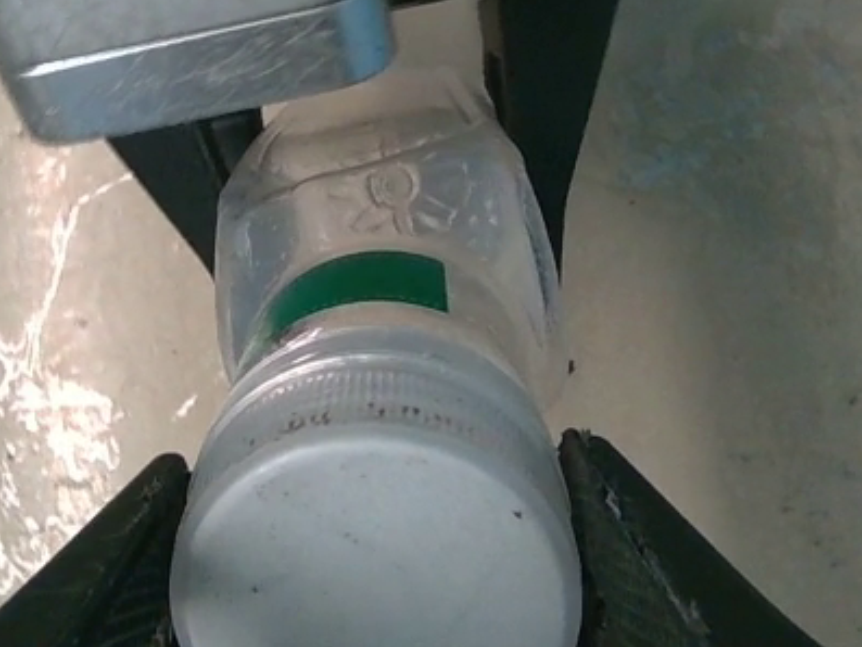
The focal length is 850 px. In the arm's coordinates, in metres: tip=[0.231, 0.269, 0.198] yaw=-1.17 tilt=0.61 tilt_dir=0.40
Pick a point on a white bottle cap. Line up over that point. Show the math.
White bottle cap: at (378, 563)
Where the gripper would land: (380, 489)
Offset right in the image ~ 0.000 m
Offset up in the image ~ -0.003 m
Image right, in the arm's axes = (cos(yaw), sin(yaw)) = (cos(-1.17), sin(-1.17)) = (0.390, -0.921)
Image up, in the arm's axes = (-sin(yaw), cos(yaw)) = (0.921, 0.390)
Move = offset right * image right + offset up * image up = 0.000 * (0.390, -0.921) + (-0.003) * (0.921, 0.390) = (-0.003, -0.001) m
Target = tip + move = (0.231, 0.269) + (-0.003, -0.001) = (0.228, 0.268) m
Length of the move = sqrt((-0.003)**2 + (-0.001)**2) = 0.003 m
Lined up already (within 0.02 m)? 0.003 < 0.02, so yes
